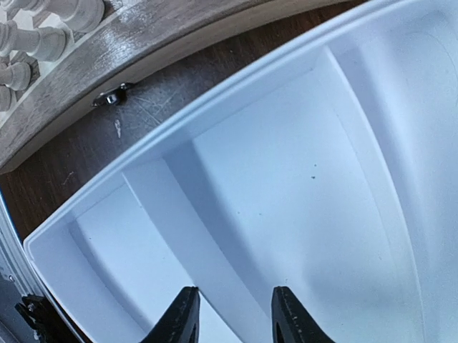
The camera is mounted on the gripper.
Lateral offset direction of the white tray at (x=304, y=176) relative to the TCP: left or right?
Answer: Right.
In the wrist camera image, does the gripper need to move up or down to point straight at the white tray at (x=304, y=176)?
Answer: Up.
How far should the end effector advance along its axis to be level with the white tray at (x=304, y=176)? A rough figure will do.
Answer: 3 centimetres.
